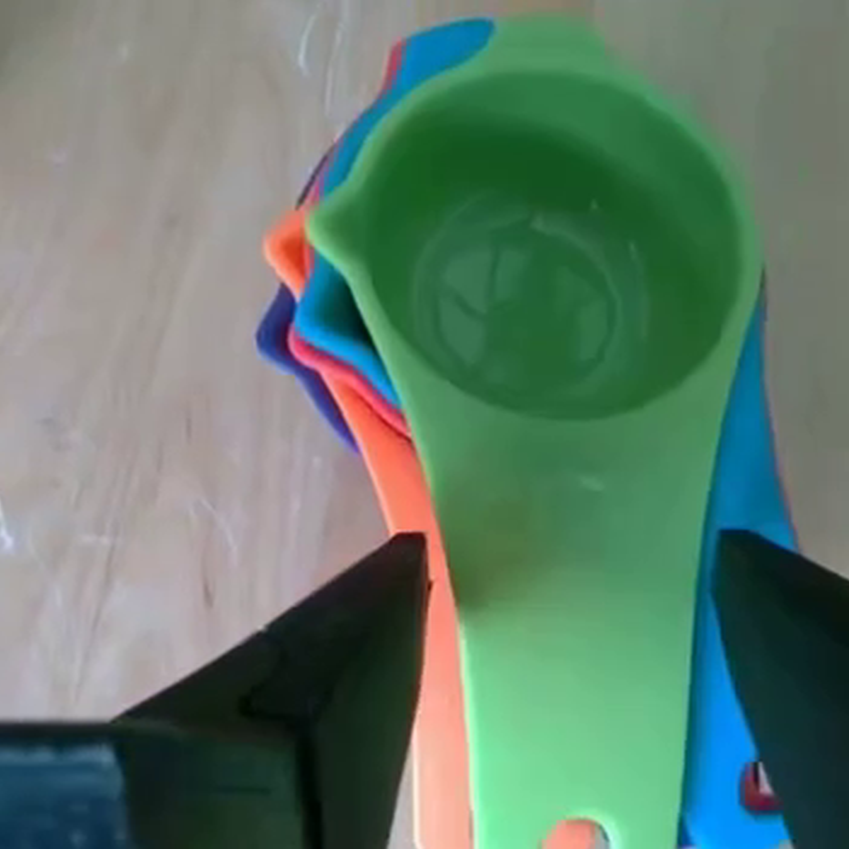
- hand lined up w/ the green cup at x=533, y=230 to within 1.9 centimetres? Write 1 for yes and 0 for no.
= 0
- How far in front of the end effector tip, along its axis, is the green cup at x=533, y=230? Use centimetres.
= 4.4
